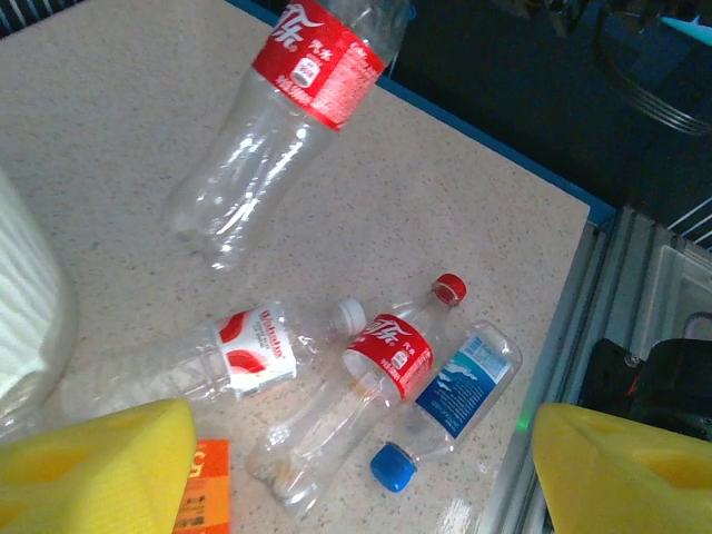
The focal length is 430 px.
How far off is point [53, 238] from whoever took this picture?

The distance from the camera to point [53, 238] is 0.396 meters.

How far off is point [589, 235] from whoever took this picture?

The distance from the camera to point [589, 235] is 0.548 meters.

How far off is point [193, 26] from whoever took this picture?

The distance from the camera to point [193, 26] is 0.581 meters.

How far off is point [634, 349] from whoever took this picture?

The distance from the camera to point [634, 349] is 0.461 meters.

How far off is point [171, 145] from whoever took this picture?

The distance from the camera to point [171, 145] is 0.476 meters.

How far off is point [484, 278] from whoever took this picture?

The distance from the camera to point [484, 278] is 0.471 meters.

Estimate how far point [53, 238] lies from point [171, 145] in the physical scene.

The Euclidean distance from point [171, 145] to point [53, 238] measures 0.154 meters.

From where this photo was taken, how far away is point [403, 482]?

Along the camera's viewing axis, point [403, 482] is 0.320 meters out.

